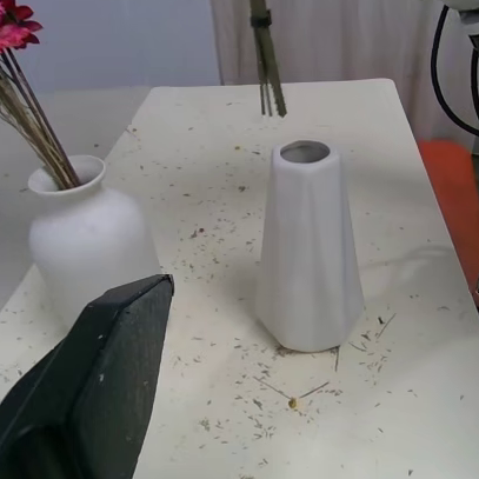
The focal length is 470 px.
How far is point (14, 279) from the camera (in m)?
0.40
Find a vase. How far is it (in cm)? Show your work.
Pixel: (310, 297)
Opposite edges: (309, 141), (309, 351)
Size in the image = 351 - 141 = 210 px
Actual size ~ 13.8 cm
Depth = focal length * actual size / size in the image = 470 * 13.8 / 210 = 30.9 cm
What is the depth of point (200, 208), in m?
0.47
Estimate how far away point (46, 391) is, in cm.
6.3
